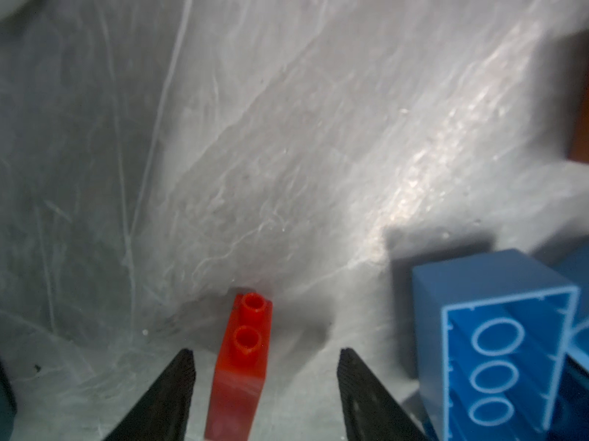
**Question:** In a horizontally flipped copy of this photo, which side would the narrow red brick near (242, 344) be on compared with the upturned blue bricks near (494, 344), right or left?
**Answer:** Right

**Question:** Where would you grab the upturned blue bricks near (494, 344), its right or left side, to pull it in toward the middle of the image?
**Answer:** Left

